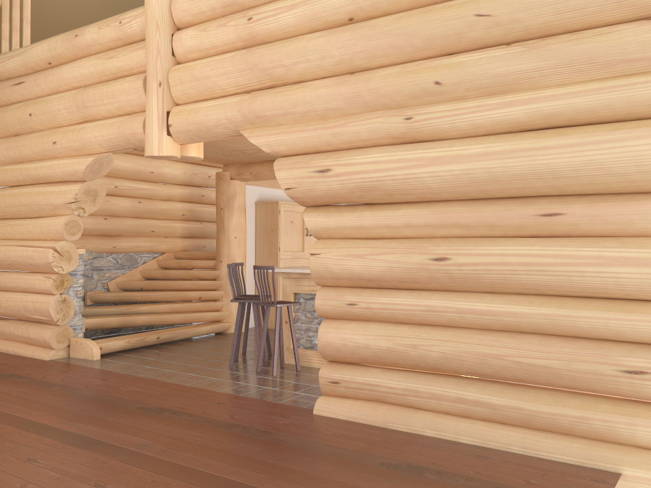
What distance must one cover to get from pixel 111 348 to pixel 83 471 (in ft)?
15.1

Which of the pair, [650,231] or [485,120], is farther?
[485,120]

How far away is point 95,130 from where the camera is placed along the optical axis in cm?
772

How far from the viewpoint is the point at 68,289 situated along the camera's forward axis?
335 inches

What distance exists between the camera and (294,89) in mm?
5940

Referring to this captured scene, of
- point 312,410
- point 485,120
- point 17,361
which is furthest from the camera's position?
point 17,361

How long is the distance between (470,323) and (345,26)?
2943mm

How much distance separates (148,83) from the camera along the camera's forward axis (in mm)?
7021

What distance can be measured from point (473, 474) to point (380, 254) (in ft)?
6.47

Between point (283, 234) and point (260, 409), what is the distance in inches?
233

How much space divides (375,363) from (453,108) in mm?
2338

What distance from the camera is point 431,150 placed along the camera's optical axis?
16.7 ft

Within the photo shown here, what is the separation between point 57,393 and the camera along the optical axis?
641 centimetres

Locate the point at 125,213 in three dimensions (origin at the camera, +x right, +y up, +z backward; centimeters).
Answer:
(-352, 54, -1068)

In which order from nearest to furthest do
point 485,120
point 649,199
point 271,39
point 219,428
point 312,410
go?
1. point 649,199
2. point 485,120
3. point 219,428
4. point 312,410
5. point 271,39

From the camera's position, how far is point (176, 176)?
37.9 ft

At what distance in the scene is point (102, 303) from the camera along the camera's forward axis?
10.4 metres

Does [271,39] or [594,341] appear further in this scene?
[271,39]

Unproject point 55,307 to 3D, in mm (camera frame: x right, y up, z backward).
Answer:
(-3664, -866, -8243)

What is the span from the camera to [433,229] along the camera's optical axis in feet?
17.0

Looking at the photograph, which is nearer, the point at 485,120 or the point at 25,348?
the point at 485,120

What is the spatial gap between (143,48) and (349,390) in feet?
15.6

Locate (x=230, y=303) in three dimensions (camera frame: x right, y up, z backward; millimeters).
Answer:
(-1717, -1064, -10932)
